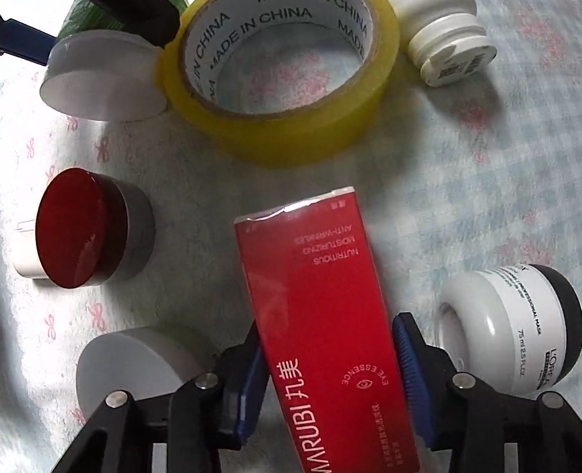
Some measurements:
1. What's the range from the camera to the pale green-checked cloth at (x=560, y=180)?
That's 123 mm.
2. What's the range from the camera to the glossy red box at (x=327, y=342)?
That's 94 mm.
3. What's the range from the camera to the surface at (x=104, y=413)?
That's 64 mm.
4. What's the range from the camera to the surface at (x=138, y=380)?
That's 108 mm.
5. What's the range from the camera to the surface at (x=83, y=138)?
That's 161 mm.
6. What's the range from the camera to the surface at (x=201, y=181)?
That's 150 mm.
